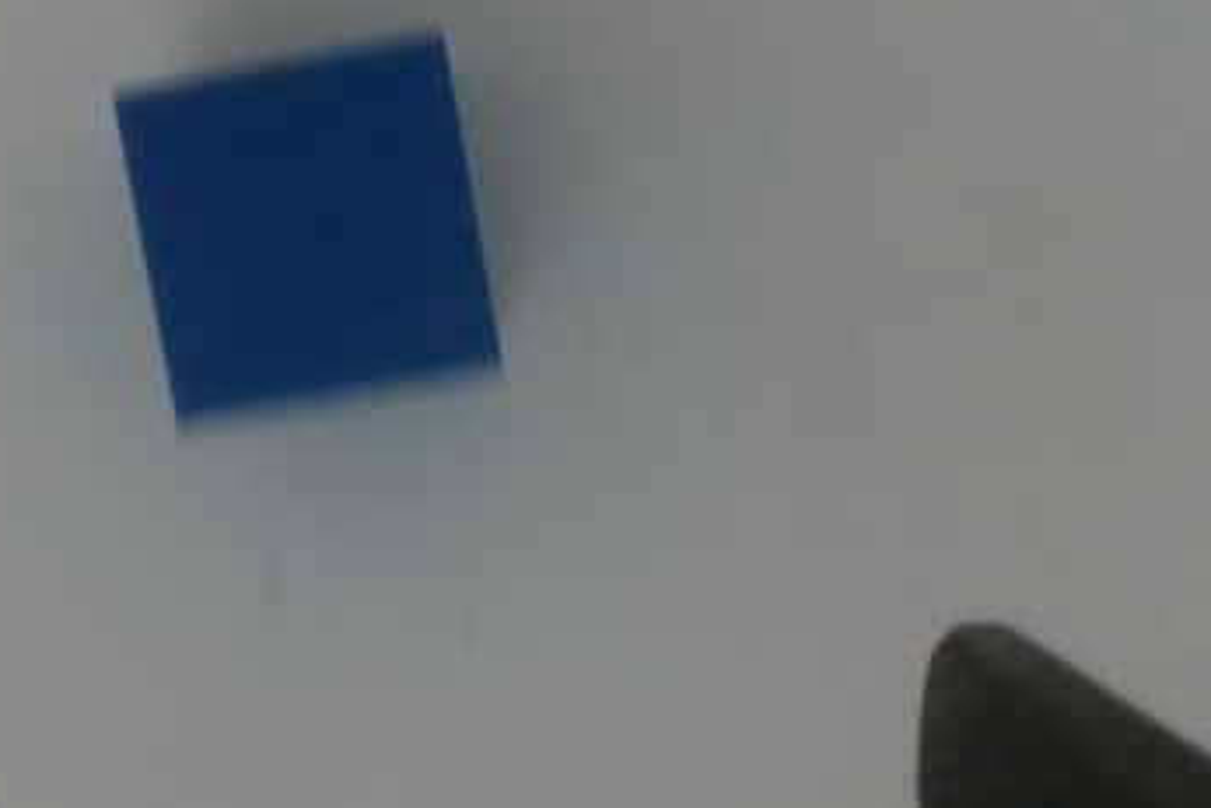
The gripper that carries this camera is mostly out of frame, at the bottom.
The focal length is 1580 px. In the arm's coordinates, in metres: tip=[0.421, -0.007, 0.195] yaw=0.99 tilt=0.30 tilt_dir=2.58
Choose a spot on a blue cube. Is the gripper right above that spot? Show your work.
Blue cube: pixel (295, 155)
Going straight down, the gripper lands at: (434, 480)
Gap right in the picture ≈ -0.020 m
Gap up in the picture ≈ 0.055 m
Picture right, in the arm's axes = (cos(yaw), sin(yaw)) = (cos(0.99), sin(0.99)) = (0.549, 0.836)
Picture up, in the arm's axes = (-sin(yaw), cos(yaw)) = (-0.836, 0.549)
Move = gap right × picture right + gap up × picture up = -0.020 × (0.549, 0.836) + 0.055 × (-0.836, 0.549) = (-0.057, 0.013) m
Target = tip + move = (0.421, -0.007) + (-0.057, 0.013) = (0.364, 0.006) m
Distance to move = √((-0.057)² + 0.013²) = 0.058 m
Lined up (within 0.02 m)? 0.058 ≥ 0.02, so no
